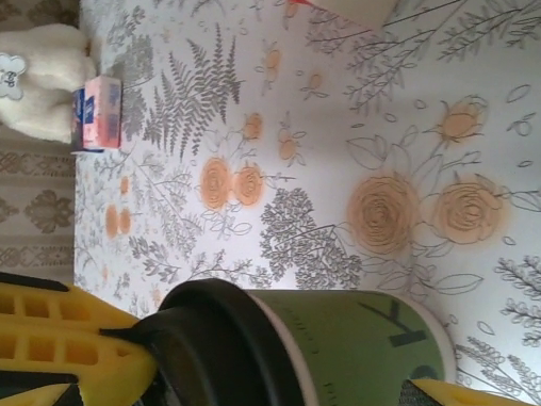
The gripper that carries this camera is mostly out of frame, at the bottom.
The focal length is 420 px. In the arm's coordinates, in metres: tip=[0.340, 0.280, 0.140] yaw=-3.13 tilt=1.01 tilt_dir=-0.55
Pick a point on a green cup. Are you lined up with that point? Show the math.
Green cup: at (350, 382)
Going straight down, the gripper lands at: (488, 331)
Gap right in the image ~ -0.005 m
Gap up in the image ~ -0.005 m
Image right, in the arm's axes = (cos(yaw), sin(yaw)) = (cos(-3.13), sin(-3.13)) = (-1.000, -0.012)
Image up, in the arm's axes = (-sin(yaw), cos(yaw)) = (0.012, -1.000)
Move = gap right * image right + gap up * image up = -0.005 * (-1.000, -0.012) + (-0.005) * (0.012, -1.000) = (0.005, 0.005) m
Goal = tip + move = (0.340, 0.280) + (0.005, 0.005) = (0.345, 0.285) m
Distance to move = sqrt(0.005**2 + 0.005**2) = 0.007 m
Lined up (within 0.02 m)? 0.007 < 0.02, so yes
